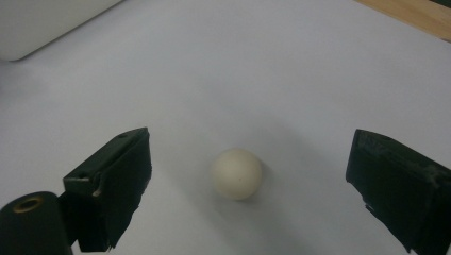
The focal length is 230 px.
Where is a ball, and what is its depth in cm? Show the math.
Location: (237, 173)
Edges: (237, 148), (237, 200)
Size in pixels = 200 − 148 = 52 px
True size ≈ 3.9 cm
Distance = focal length × true size / size in pixels = 230 × 3.9 / 52 = 17.2 cm
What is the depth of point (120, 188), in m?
0.069
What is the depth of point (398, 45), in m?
0.271
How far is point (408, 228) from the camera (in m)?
0.065
